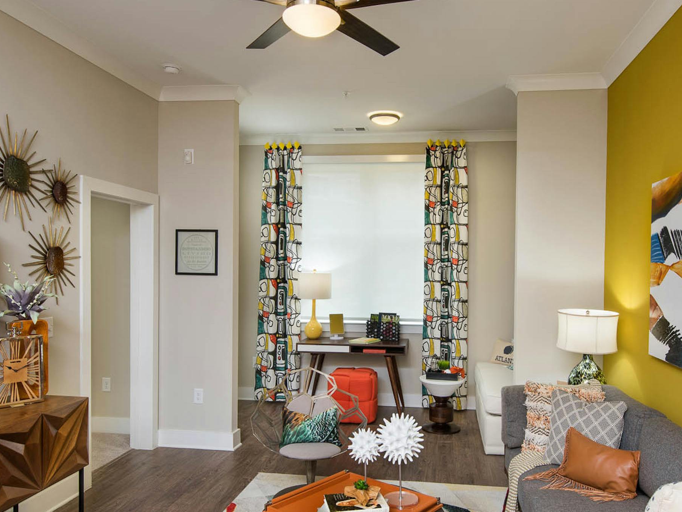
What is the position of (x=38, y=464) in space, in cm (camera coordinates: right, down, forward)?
(-130, 90, 262)

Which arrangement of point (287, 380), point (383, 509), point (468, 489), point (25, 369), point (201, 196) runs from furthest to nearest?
point (287, 380), point (201, 196), point (468, 489), point (25, 369), point (383, 509)

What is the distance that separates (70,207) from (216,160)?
120 cm

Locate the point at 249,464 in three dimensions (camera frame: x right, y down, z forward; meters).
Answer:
(-0.62, 1.44, 4.09)

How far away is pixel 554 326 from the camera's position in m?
3.88

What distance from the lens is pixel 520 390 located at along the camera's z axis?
3221mm

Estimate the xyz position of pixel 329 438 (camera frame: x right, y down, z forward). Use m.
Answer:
(-0.06, 1.04, 3.35)

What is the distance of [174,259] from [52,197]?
122 centimetres

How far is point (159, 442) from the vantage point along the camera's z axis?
177 inches

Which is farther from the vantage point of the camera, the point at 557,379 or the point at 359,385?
the point at 359,385

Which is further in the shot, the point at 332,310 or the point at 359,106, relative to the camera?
the point at 332,310

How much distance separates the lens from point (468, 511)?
105 inches

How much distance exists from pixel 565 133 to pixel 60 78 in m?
3.13

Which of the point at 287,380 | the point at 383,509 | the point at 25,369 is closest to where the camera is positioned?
the point at 383,509

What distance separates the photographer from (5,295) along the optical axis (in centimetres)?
285

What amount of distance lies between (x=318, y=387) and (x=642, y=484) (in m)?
3.73

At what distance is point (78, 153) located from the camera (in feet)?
11.7

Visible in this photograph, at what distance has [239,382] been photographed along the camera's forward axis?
6.18 m

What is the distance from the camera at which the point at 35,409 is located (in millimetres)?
2758

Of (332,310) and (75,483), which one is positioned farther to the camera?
(332,310)

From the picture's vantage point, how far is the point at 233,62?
3.82 metres

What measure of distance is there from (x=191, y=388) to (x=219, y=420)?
1.06 feet

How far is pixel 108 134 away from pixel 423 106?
7.76ft
